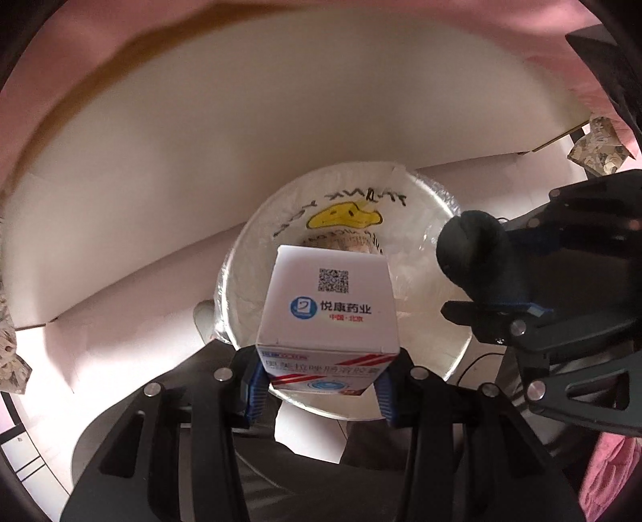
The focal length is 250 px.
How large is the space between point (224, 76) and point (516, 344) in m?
0.239

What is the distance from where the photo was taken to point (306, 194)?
0.241 meters

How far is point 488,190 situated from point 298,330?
66.6cm

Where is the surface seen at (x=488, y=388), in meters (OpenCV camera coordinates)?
(0.056, 0.042, 0.062)

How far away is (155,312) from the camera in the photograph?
0.447 meters

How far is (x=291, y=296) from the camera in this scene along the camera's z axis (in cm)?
7.7

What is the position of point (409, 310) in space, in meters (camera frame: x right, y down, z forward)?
(0.126, 0.063, 0.344)

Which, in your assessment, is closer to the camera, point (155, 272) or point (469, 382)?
point (155, 272)

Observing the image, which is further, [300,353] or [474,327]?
[474,327]

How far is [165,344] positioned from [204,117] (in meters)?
0.486

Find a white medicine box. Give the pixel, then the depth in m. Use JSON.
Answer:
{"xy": [327, 305], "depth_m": 0.076}

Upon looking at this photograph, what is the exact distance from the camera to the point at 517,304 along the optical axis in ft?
0.254

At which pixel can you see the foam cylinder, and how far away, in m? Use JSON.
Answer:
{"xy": [478, 257], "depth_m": 0.077}

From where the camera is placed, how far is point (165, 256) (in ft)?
1.469

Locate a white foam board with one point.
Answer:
(201,161)

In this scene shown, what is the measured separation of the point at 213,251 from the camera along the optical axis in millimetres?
461

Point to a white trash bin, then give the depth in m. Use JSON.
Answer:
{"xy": [425, 321], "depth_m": 0.295}

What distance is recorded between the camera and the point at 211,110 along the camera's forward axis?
0.532 ft

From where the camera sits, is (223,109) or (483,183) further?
(483,183)

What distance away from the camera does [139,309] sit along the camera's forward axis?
44.3 centimetres

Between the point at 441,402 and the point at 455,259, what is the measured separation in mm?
53
